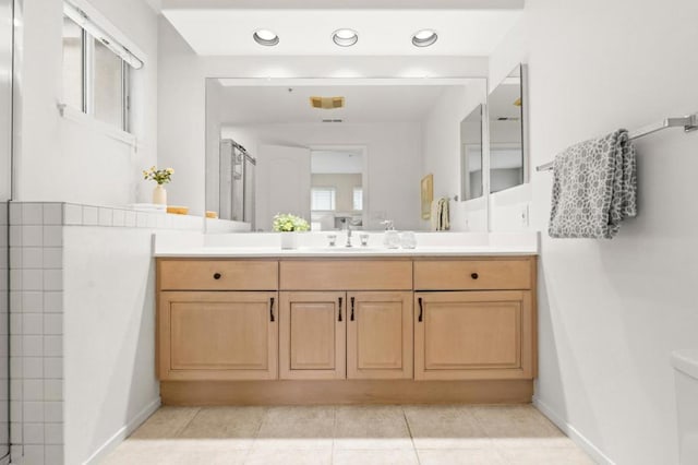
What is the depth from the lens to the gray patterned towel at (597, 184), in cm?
147.5
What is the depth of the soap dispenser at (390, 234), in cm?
269.3
